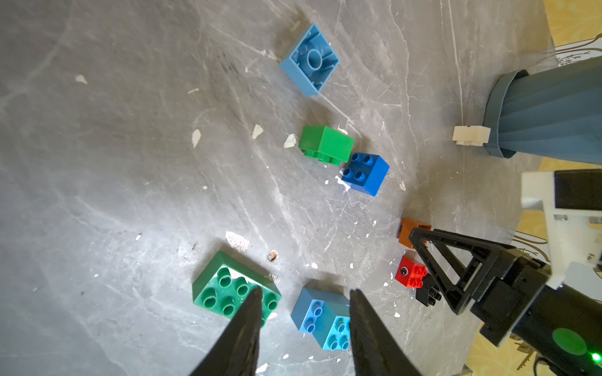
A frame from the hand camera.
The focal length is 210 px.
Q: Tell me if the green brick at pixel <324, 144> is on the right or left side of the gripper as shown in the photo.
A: Right.
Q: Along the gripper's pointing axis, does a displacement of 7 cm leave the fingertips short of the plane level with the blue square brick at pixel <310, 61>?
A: Yes.
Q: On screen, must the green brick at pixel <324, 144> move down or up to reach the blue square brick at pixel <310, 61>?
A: Up.
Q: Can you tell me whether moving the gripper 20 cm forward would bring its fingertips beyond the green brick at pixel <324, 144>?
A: Yes.
